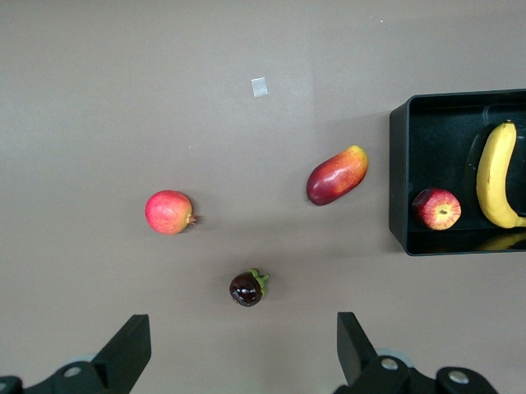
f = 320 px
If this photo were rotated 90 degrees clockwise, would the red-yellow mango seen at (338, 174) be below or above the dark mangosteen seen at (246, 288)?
Below

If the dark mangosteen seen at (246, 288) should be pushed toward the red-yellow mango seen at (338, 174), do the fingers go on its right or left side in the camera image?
Left

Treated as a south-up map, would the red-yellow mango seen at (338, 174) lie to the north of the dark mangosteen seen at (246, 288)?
No

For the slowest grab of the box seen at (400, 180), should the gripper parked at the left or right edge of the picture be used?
Left

